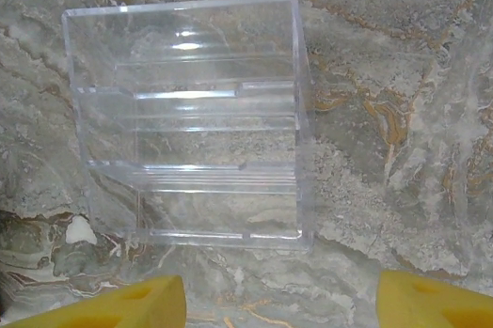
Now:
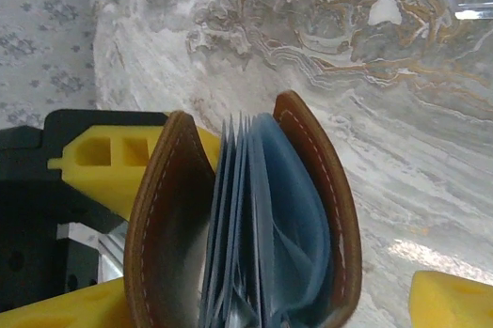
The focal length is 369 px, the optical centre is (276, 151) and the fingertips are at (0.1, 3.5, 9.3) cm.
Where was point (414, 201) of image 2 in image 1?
out of view
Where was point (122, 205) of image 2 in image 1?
out of view
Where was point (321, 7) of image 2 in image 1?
[13, 222]
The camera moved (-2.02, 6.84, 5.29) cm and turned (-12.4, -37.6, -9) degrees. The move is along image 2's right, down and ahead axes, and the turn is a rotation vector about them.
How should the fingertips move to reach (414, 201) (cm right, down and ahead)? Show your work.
In image 1: out of view, so can't triangulate
Depth by eye ≈ 21.1 cm
Right of the camera = (x - centre x) × depth / focal length = (414 - 276) × 21.1 / 369 = 7.9 cm
Down from the camera = (y - centre y) × depth / focal length = (201 - 151) × 21.1 / 369 = 2.9 cm
From the fingertips = (right, down, depth) - fingertips = (7.9, 2.9, 21.1) - (0.1, 3.5, 9.3) = (7.8, -0.6, 11.8) cm
Would closing now pinch that exact spot? no
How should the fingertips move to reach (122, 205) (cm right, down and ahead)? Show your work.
In image 1: out of view, so can't triangulate
Depth by eye ≈ 13.2 cm
Right of the camera = (x - centre x) × depth / focal length = (122 - 276) × 13.2 / 369 = -5.5 cm
Down from the camera = (y - centre y) × depth / focal length = (205 - 151) × 13.2 / 369 = 1.9 cm
From the fingertips = (right, down, depth) - fingertips = (-5.5, 1.9, 13.2) - (0.1, 3.5, 9.3) = (-5.6, -1.6, 3.9) cm
Would closing now pinch that exact spot? no
